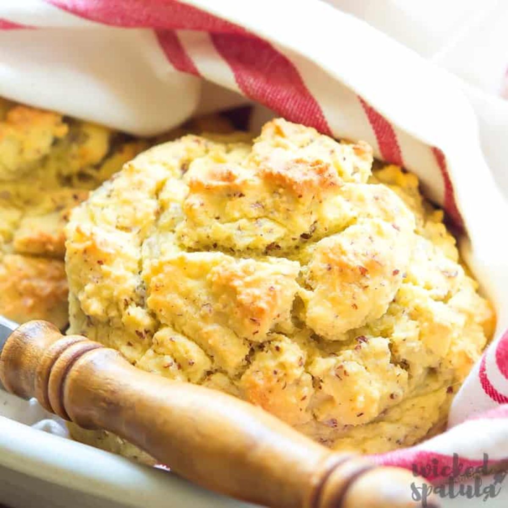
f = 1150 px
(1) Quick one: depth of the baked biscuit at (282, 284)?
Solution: 187 millimeters.
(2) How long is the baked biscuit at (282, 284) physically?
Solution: 72 millimeters.
